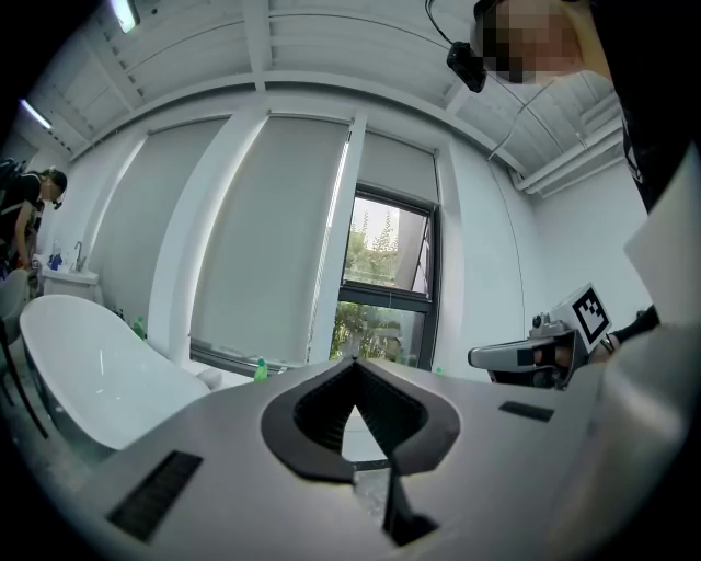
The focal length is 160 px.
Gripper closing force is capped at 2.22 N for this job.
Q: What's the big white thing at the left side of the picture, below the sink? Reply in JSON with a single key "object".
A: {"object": "bathtub"}
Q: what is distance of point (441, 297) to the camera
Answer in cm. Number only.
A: 107.0
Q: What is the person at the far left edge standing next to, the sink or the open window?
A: the sink
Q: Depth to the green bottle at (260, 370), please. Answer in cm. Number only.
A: 67.7
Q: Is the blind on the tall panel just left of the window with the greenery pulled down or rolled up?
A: pulled down
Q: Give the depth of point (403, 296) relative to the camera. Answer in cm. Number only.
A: 108.2
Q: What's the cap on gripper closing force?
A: The gripper closing force is capped at 2.22 N.
